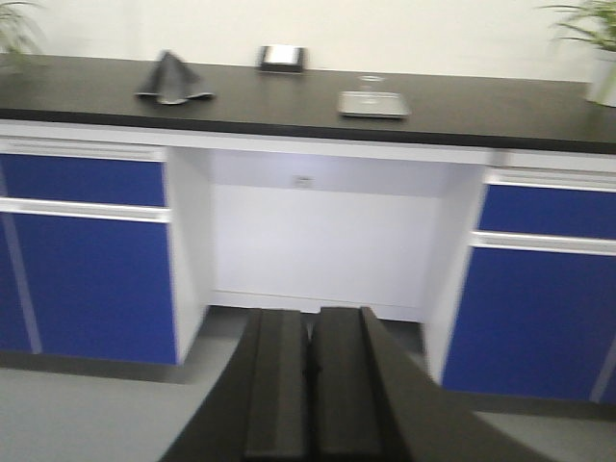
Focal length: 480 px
Operator: Compute the depth of point [237, 42] in camera coordinates. Measure in feet.
Robot: 5.3 feet
Operator: Give me the range from the camera to point [405, 331]. Measure in feet.
Robot: 5.1 feet
Operator: I need the actual distance from point [336, 57] to point [347, 276], not the on-screen one. Measure in feet.
Robot: 2.4 feet
Operator: If I drew a straight line from point [400, 368] to point [405, 331], how long would it be? Measure in feet.
Robot: 5.1 feet
Operator: depth from camera for point [400, 368]
Measure in feet.
Robot: 0.3 feet
Operator: Which is the closer of the two, point [347, 276] or point [304, 424]?
Robot: Point [304, 424]
